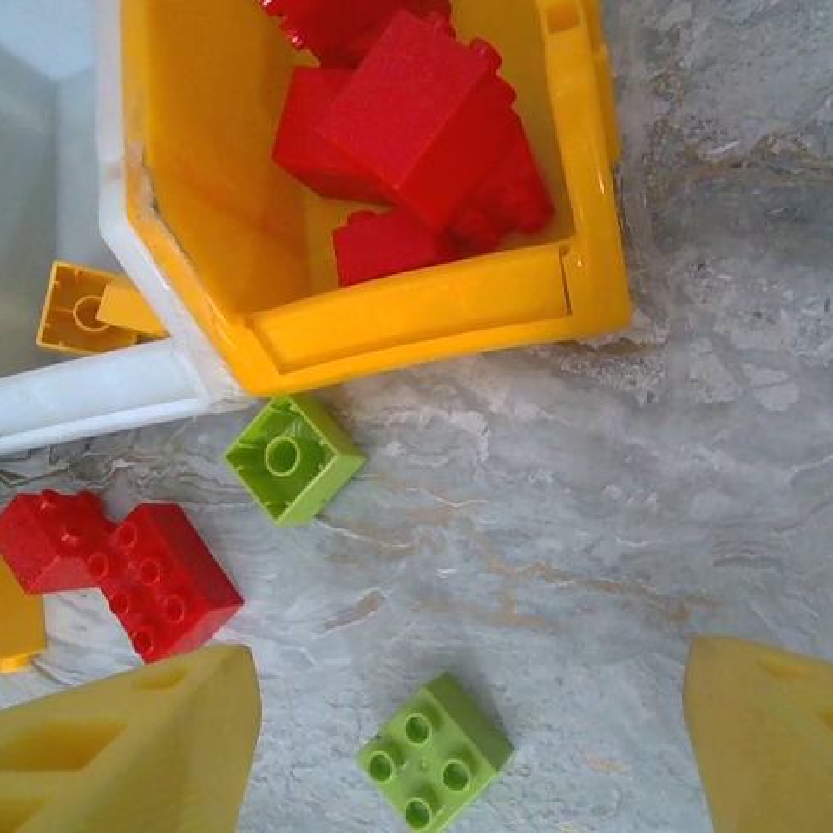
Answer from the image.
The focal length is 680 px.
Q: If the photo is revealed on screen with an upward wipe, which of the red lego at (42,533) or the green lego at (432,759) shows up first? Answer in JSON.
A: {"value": "the green lego"}
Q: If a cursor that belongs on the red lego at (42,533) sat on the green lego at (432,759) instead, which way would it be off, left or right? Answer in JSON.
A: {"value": "right"}
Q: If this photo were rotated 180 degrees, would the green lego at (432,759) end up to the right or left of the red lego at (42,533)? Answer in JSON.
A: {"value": "left"}
